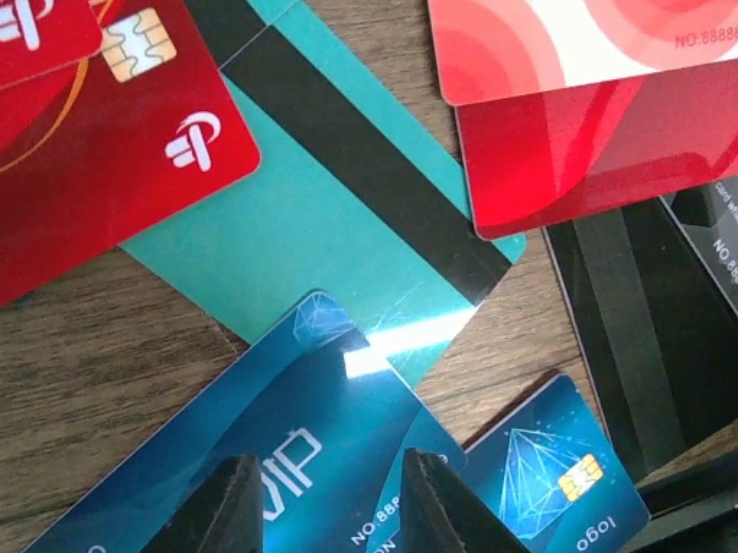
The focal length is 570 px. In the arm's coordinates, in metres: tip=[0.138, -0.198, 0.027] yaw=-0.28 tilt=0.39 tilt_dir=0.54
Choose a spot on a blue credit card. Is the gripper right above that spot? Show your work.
Blue credit card: at (312, 402)
Spot straight below the gripper: (305, 438)
Error right in the picture ≈ 0.001 m
Error up in the picture ≈ 0.008 m
Picture right, in the arm's axes = (cos(yaw), sin(yaw)) = (cos(-0.28), sin(-0.28)) = (0.961, -0.276)
Picture up, in the arm's axes = (-sin(yaw), cos(yaw)) = (0.276, 0.961)
Move = error right × picture right + error up × picture up = 0.001 × (0.961, -0.276) + 0.008 × (0.276, 0.961) = (0.003, 0.007) m
New position = tip + move = (0.138, -0.198) + (0.003, 0.007) = (0.141, -0.191) m
Distance to move = √(0.003² + 0.007²) = 0.008 m
Lined up (within 0.02 m)? 0.008 < 0.02, so yes
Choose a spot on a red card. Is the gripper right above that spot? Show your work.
Red card: at (7, 188)
Spot straight below the gripper: (305, 438)
Error right in the picture ≈ -0.050 m
Error up in the picture ≈ 0.050 m
Picture right, in the arm's axes = (cos(yaw), sin(yaw)) = (cos(-0.28), sin(-0.28)) = (0.961, -0.276)
Picture up, in the arm's axes = (-sin(yaw), cos(yaw)) = (0.276, 0.961)
Move = error right × picture right + error up × picture up = -0.050 × (0.961, -0.276) + 0.050 × (0.276, 0.961) = (-0.034, 0.062) m
New position = tip + move = (0.138, -0.198) + (-0.034, 0.062) = (0.104, -0.136) m
Distance to move = √((-0.034)² + 0.062²) = 0.071 m
Lined up (within 0.02 m)? 0.071 ≥ 0.02, so no
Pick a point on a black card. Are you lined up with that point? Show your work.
Black card: at (675, 366)
Spot straight below the gripper: (305, 438)
Error right in the picture ≈ 0.093 m
Error up in the picture ≈ 0.006 m
Picture right, in the arm's axes = (cos(yaw), sin(yaw)) = (cos(-0.28), sin(-0.28)) = (0.961, -0.276)
Picture up, in the arm's axes = (-sin(yaw), cos(yaw)) = (0.276, 0.961)
Move = error right × picture right + error up × picture up = 0.093 × (0.961, -0.276) + 0.006 × (0.276, 0.961) = (0.091, -0.020) m
New position = tip + move = (0.138, -0.198) + (0.091, -0.020) = (0.229, -0.218) m
Distance to move = √(0.091² + (-0.020)²) = 0.093 m
Lined up (within 0.02 m)? 0.093 ≥ 0.02, so no
